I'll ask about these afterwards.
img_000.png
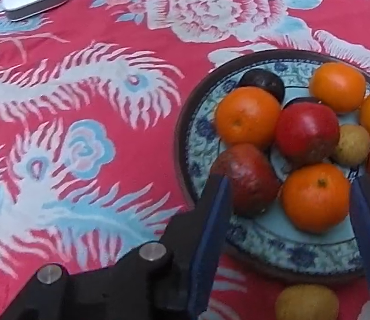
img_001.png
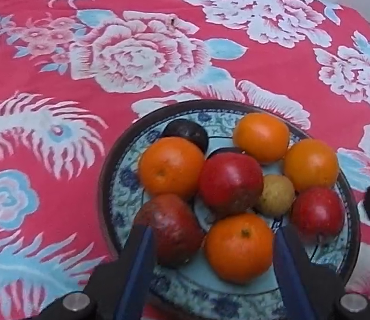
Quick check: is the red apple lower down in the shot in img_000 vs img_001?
No.
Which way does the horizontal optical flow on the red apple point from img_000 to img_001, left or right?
Left.
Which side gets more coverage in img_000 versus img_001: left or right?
Left.
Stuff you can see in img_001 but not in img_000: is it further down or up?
Up.
